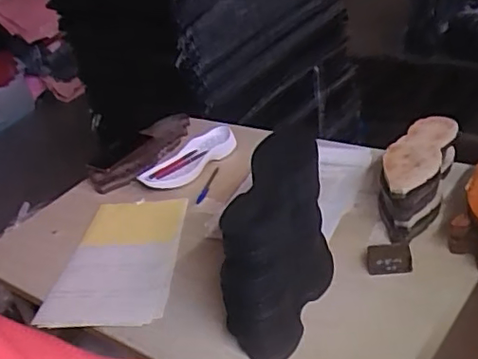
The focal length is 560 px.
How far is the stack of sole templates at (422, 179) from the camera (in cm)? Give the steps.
Opposite edges: (430, 116), (396, 243)
Real size ≈ 23.6 cm
Apparent size = √((430 - 396)² + (243 - 116)²) = 131 px
Depth = focal length × real size / apparent size = 560 × 23.6 / 131 = 100.9 cm
